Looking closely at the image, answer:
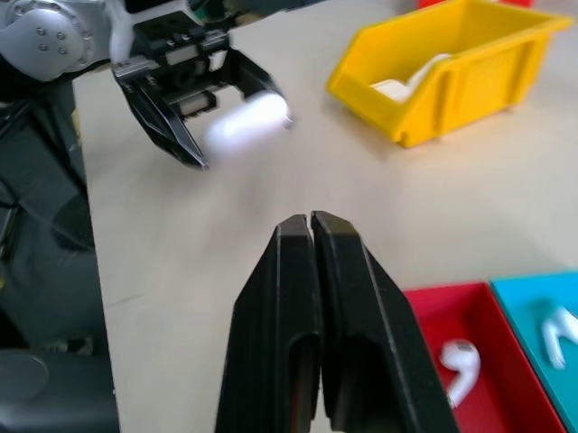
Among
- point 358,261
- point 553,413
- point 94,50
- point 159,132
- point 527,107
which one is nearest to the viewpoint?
point 358,261

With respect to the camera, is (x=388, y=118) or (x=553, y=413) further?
(x=388, y=118)

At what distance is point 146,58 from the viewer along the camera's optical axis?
21.1cm

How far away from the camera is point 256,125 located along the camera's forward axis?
0.607 ft

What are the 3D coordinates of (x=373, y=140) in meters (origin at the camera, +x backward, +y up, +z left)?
(-0.354, 0.075, -0.088)

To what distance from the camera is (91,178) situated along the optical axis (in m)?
0.371

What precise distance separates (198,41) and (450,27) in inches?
12.99

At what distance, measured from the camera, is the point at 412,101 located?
1.005 ft

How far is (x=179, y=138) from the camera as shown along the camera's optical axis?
193mm

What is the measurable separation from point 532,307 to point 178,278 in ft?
0.750

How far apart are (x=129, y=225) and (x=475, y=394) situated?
11.16 inches

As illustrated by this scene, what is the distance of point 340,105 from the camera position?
40.6 centimetres

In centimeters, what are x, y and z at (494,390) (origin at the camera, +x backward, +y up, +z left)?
(-18.3, -9.1, -10.9)

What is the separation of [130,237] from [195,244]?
2.46 inches

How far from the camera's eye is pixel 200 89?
9.57 inches

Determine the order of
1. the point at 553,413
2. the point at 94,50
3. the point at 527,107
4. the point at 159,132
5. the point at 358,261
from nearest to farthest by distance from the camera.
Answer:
the point at 358,261 → the point at 553,413 → the point at 159,132 → the point at 94,50 → the point at 527,107

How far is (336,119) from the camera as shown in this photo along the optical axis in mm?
389

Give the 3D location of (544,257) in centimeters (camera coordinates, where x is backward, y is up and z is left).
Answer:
(-23.2, -2.7, -17.1)

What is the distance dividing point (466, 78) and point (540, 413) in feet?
0.866

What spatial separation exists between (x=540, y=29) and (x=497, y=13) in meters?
0.079

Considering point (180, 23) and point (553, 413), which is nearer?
point (553, 413)

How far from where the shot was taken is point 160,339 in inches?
9.25

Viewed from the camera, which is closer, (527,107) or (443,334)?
(443,334)
